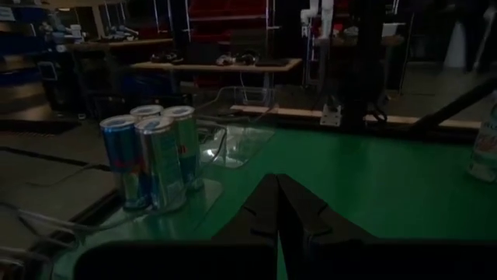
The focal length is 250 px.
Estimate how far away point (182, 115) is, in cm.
37.7
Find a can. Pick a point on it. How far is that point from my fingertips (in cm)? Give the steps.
Where the fingertips would meet: at (273, 186), depth ≈ 11.0 cm
Can: at (116, 125), depth ≈ 34.2 cm
Ahead = object depth − fingertip depth = 34.2 − 11.0 = 23.2 cm
Right of the fingertips ≈ -19.2 cm
Down from the fingertips ≈ -4.2 cm
Straight-line distance = √(ahead² + right² + down²) = √(23.2² + (-19.2)² + (-4.2)²) = 30.4 cm
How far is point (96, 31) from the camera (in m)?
3.679
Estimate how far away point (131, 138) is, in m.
0.343
